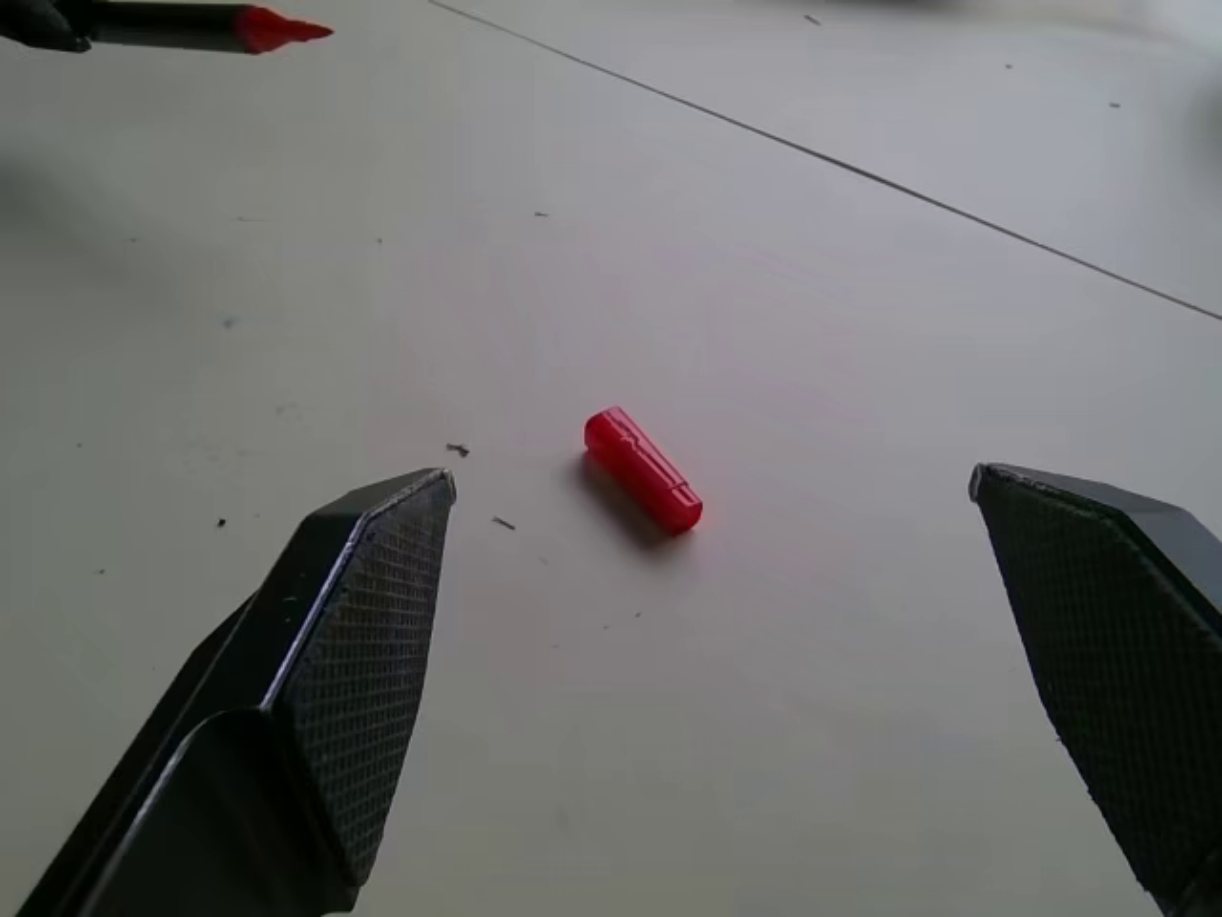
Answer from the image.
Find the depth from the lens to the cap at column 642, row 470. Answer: 16.8 cm
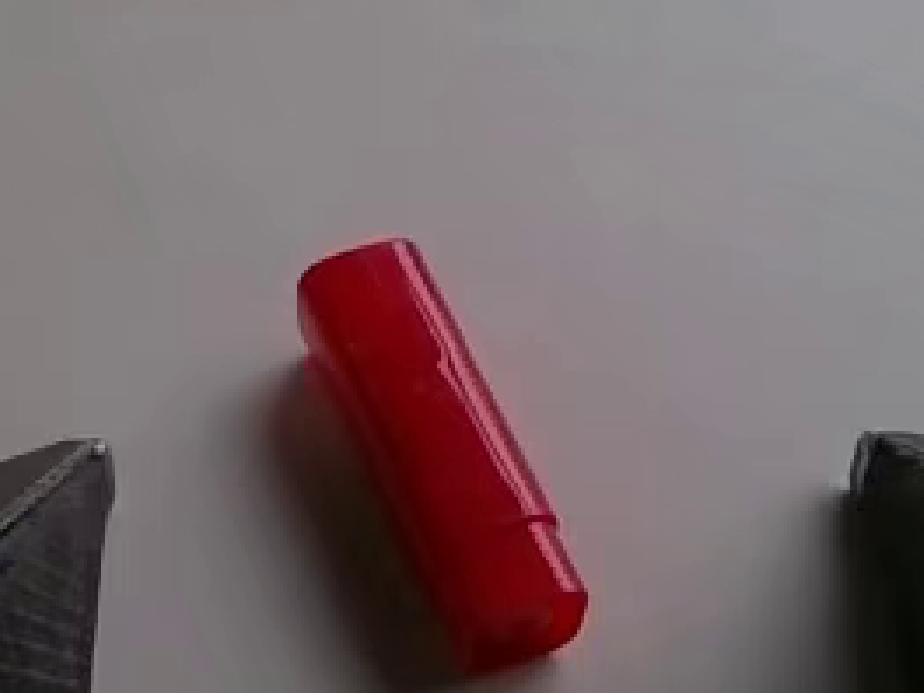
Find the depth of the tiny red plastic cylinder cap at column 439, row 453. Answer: 9.7 cm
